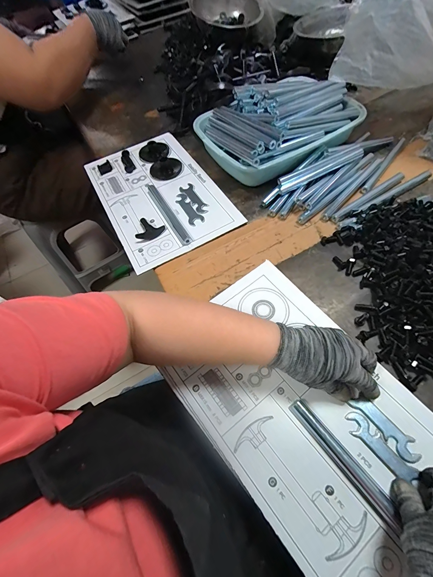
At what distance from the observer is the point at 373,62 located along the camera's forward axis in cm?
52.3

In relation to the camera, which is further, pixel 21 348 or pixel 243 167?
pixel 243 167

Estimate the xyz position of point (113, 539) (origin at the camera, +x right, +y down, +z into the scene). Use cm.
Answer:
(-5.7, 14.0, 15.1)

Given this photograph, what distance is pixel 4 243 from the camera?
1660 millimetres

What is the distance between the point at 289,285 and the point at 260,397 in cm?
17.4

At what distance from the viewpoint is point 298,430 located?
324 mm

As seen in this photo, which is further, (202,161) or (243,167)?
(202,161)

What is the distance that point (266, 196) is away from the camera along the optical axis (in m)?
0.52

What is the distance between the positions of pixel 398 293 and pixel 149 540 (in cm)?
39.9

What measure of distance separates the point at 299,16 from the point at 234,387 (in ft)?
3.47

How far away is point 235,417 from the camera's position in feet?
1.09

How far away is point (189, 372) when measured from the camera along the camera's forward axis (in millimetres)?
361

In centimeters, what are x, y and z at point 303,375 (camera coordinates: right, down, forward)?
(9.6, 9.7, 30.0)

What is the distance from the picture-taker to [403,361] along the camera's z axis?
355 millimetres

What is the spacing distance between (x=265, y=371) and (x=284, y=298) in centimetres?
11.4

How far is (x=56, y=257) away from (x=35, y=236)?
115mm

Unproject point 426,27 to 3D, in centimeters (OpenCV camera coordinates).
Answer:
(34.5, -42.9, 44.6)

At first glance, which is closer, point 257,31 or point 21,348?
point 21,348

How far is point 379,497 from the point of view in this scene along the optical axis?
0.926ft

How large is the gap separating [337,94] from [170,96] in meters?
0.48

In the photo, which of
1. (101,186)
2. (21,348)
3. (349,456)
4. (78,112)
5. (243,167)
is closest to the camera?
(21,348)

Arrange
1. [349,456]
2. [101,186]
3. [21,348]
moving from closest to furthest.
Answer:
[21,348]
[349,456]
[101,186]

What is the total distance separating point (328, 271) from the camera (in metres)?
0.44
